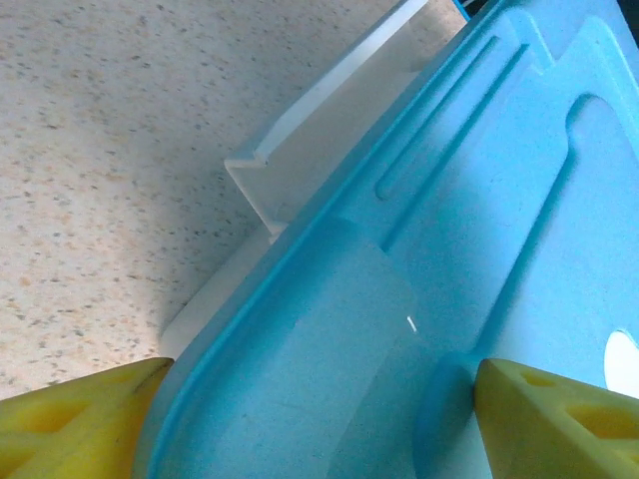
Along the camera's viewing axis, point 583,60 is 145 millimetres out.
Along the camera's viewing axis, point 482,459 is 93 millimetres out.
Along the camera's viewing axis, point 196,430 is 61 millimetres out.
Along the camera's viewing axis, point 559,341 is 114 millimetres out.
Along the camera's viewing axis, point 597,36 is 153 millimetres out.
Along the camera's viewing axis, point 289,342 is 69 millimetres out.
